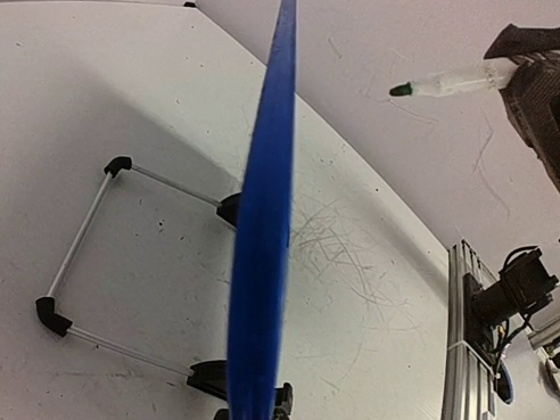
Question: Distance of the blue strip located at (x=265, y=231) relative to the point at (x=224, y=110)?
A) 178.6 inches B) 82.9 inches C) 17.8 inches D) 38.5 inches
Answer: C) 17.8 inches

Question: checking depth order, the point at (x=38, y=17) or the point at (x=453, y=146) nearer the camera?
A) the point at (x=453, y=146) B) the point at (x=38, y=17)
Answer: B) the point at (x=38, y=17)

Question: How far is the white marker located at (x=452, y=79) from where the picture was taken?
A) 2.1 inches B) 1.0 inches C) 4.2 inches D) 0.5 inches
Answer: C) 4.2 inches

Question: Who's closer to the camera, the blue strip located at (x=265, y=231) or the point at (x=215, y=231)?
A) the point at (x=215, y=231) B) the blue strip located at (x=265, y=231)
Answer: B) the blue strip located at (x=265, y=231)

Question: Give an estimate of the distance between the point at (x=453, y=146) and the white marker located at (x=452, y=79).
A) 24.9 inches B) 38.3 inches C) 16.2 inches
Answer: A) 24.9 inches

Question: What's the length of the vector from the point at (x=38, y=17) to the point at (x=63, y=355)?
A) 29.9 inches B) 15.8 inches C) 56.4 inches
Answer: B) 15.8 inches

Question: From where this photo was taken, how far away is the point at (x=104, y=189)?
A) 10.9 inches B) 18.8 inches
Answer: A) 10.9 inches

